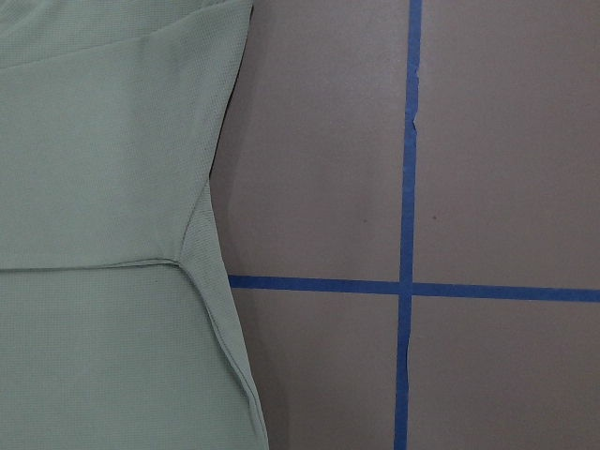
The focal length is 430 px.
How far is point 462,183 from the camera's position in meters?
0.34

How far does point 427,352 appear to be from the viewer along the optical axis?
33.7 cm

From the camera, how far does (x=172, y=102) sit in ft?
1.15

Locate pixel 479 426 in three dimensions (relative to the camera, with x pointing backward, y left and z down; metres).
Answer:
(-0.333, -0.137, 0.156)

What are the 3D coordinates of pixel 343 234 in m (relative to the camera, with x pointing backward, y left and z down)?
(-0.344, -0.034, 0.009)

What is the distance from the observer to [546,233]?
0.34 meters

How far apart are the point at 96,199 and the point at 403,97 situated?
260mm

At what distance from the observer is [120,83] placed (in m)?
0.35

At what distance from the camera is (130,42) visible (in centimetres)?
35.6

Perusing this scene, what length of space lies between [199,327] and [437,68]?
0.28 meters

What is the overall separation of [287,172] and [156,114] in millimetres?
116

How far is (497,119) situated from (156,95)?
10.87 inches

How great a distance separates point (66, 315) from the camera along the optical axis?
33.7 centimetres

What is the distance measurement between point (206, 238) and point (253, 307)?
6.6 centimetres

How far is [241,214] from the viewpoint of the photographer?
34.7 cm

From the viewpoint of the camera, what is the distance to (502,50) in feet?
1.15

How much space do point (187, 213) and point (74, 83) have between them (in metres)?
0.14

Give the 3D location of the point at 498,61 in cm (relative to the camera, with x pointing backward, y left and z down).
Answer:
(-35.1, -16.0, -13.2)
